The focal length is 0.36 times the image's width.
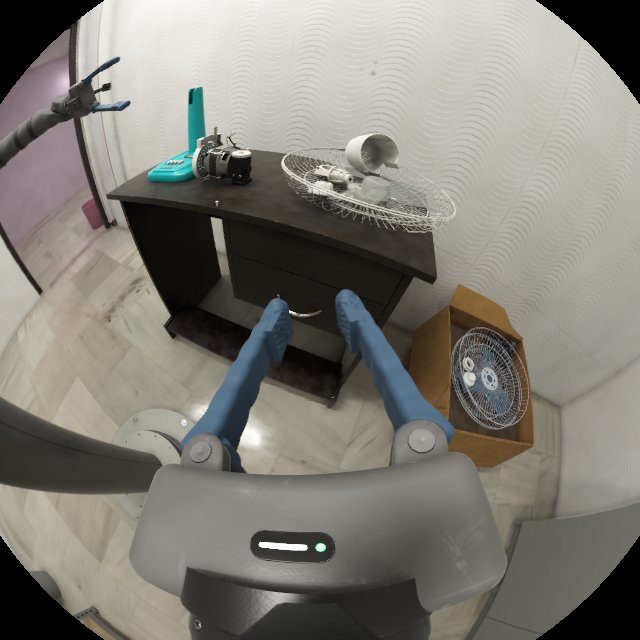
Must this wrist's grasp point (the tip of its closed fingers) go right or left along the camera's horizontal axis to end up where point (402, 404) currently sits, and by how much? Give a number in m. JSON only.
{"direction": "right", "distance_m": 0.036}

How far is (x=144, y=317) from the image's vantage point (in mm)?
1027

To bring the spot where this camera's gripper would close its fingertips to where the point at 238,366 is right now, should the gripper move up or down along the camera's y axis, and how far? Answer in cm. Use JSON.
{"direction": "down", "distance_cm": 2.8}

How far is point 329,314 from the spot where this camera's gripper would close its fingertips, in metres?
0.381

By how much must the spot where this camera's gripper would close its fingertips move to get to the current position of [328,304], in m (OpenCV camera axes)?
(0.024, -0.031, 0.354)

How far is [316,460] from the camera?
0.801 meters

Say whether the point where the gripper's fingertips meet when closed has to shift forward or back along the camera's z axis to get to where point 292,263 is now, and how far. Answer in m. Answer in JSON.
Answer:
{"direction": "forward", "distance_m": 0.292}

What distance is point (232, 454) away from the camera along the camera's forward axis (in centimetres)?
7.6

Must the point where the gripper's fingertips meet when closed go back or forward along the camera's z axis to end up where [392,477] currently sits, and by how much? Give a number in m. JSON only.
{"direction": "back", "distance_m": 0.131}

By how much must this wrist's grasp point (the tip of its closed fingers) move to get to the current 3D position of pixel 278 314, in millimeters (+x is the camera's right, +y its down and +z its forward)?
(-23, 1, -21)

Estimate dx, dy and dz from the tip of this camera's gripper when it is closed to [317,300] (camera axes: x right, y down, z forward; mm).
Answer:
(-1, -40, 355)

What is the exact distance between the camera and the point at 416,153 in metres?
0.594

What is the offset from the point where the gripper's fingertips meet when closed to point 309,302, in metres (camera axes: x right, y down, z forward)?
(-0.020, -0.037, 0.370)

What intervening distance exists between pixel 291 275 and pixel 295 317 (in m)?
0.146

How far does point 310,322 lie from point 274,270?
175mm

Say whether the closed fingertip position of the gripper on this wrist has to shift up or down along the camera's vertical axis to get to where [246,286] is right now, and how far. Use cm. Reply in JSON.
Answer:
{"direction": "up", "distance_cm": 8.2}

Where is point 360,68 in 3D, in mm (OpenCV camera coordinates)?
(130, -806, 420)

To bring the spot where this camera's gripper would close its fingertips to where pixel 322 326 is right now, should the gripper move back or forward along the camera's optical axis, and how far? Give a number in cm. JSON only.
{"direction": "forward", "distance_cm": 42.7}

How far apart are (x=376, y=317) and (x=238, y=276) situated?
35.2cm

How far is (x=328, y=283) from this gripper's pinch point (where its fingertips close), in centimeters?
31.2
